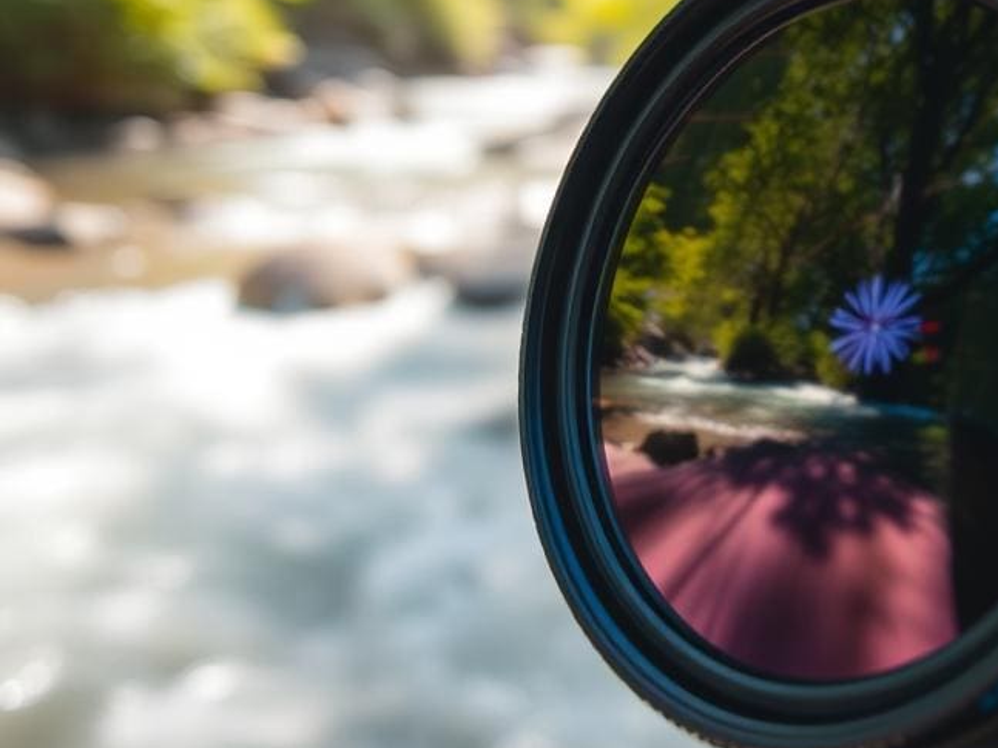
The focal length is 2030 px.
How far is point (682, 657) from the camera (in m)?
0.203
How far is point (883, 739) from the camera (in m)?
0.180
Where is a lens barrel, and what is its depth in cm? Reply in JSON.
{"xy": [929, 353], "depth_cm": 20.2}
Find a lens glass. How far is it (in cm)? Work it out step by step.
Location: (866, 333)
Edges: (767, 673), (958, 0)
Size in pixels = √((958 − 767)² + (673 − 0)²) = 700 px
Actual size ≈ 7.1 cm
Depth = focal length × actual size ÷ size in pixels = 2030 × 7.1 ÷ 700 = 20.6 cm
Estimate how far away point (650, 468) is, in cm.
21.8
